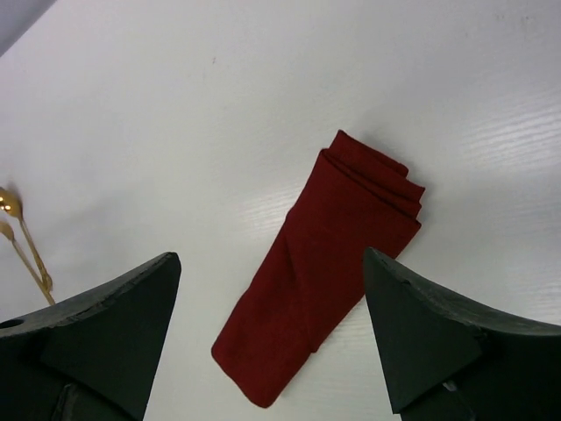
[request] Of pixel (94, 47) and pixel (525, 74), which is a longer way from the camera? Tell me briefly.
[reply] Farther: pixel (94, 47)
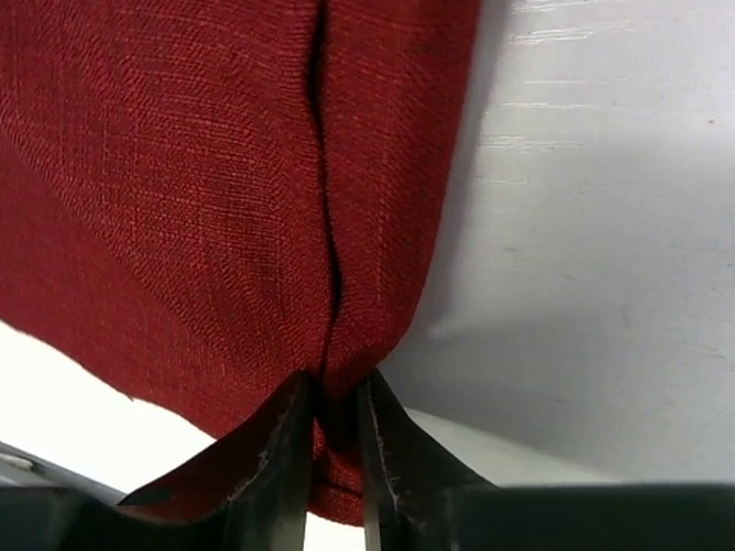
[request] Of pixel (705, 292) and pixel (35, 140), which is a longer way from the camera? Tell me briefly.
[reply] Farther: pixel (35, 140)
